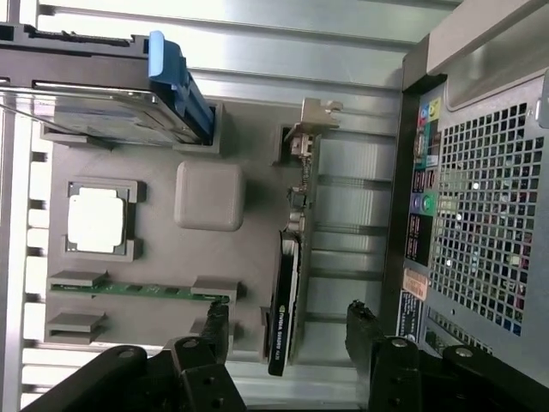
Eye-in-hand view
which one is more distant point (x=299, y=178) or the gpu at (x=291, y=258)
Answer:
Of point (x=299, y=178) and the gpu at (x=291, y=258), the one with the larger depth is point (x=299, y=178).
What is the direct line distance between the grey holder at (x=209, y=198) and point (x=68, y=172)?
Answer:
The actual distance between the grey holder at (x=209, y=198) and point (x=68, y=172) is close to 19.5 cm.
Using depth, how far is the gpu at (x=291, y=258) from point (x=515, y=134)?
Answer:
The vector from the gpu at (x=291, y=258) to point (x=515, y=134) has a length of 13.6 cm.
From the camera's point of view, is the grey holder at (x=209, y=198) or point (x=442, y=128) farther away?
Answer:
In terms of distance to the camera, between point (x=442, y=128) and the grey holder at (x=209, y=198) the larger belongs to point (x=442, y=128).
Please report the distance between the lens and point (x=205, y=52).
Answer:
From the lens, point (x=205, y=52) is about 28.1 cm away.
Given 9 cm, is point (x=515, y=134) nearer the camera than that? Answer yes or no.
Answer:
no
